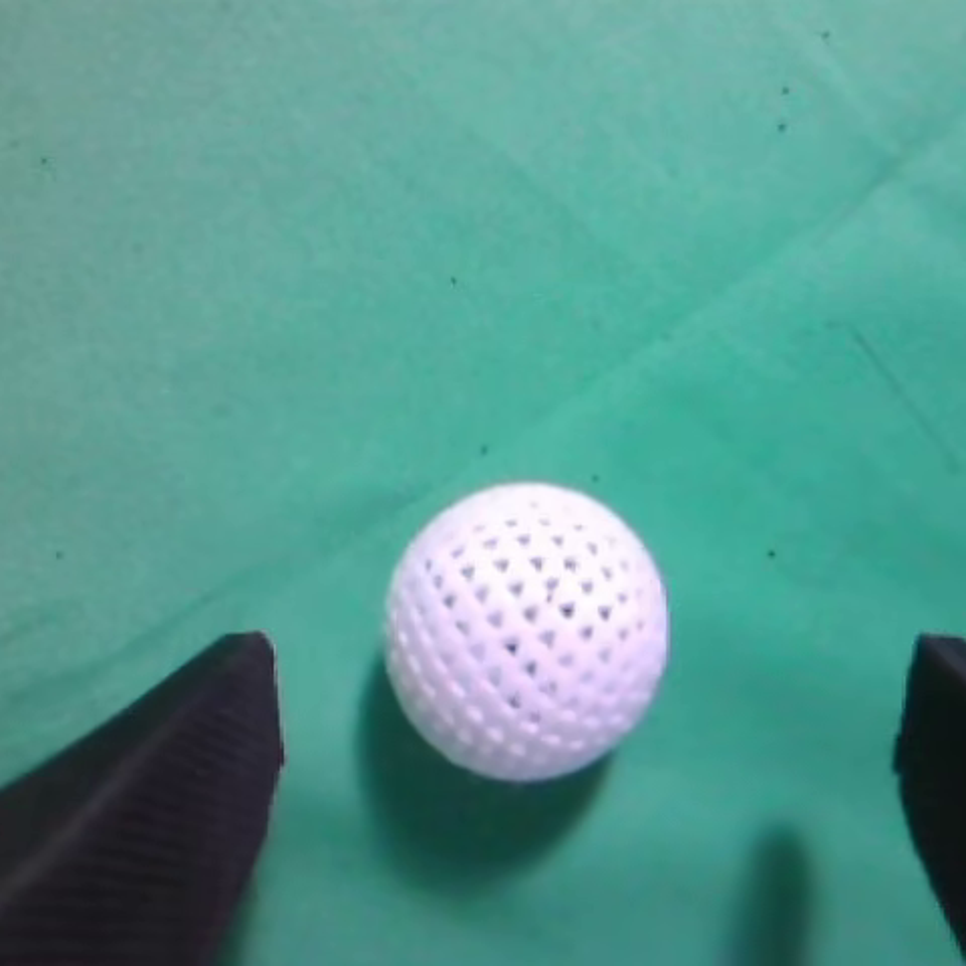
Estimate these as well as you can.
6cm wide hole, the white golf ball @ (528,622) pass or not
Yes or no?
Yes.
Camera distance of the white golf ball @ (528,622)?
12.1cm.
